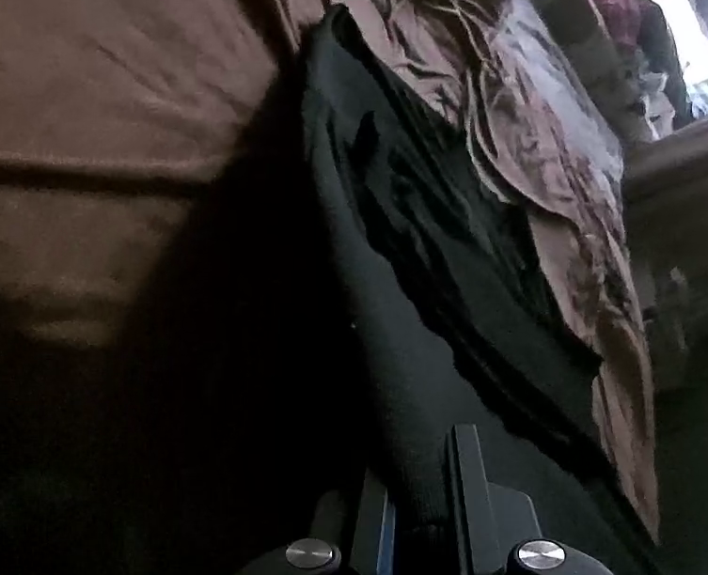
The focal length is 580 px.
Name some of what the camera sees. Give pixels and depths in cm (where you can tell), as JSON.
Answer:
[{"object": "brown blanket", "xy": [36, 41], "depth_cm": 25.5}, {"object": "black garment", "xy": [414, 239]}]

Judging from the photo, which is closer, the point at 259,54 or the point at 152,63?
the point at 152,63

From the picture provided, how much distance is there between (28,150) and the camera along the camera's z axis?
238 mm

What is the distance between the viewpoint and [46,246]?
23.6 cm

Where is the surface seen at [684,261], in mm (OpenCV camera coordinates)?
(1211, -98, 1889)

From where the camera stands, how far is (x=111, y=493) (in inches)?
8.82

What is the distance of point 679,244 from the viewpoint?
1.851 m

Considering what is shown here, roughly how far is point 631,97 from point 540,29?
0.507m

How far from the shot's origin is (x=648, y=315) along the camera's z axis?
172.6 cm

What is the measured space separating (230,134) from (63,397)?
210mm

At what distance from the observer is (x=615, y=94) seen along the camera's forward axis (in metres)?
1.730

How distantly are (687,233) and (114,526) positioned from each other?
206.9cm

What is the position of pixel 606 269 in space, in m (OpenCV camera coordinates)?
(0.470, -0.035, 1.012)

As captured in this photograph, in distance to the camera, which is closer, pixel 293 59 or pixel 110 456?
pixel 110 456

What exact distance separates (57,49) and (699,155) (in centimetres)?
188.9

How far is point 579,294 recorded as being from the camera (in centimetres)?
91.1

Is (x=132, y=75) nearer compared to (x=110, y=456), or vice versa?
(x=110, y=456)

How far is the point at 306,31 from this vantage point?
0.497 meters
